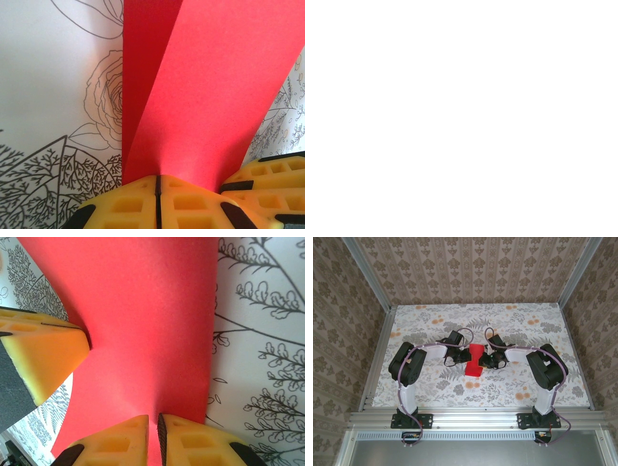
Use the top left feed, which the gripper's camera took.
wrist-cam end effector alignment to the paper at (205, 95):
Right by 0.024 metres / up by 0.039 metres.
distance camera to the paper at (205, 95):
0.095 metres.
